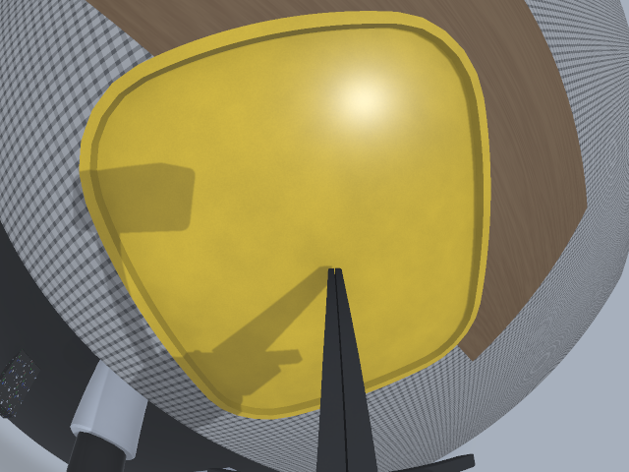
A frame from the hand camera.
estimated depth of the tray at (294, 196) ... 12.6 cm
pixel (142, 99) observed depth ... 9.2 cm
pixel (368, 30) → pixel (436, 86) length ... 5.0 cm
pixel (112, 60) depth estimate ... 8.1 cm
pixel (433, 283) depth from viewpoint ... 16.9 cm
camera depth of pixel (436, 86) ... 11.9 cm
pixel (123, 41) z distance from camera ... 7.9 cm
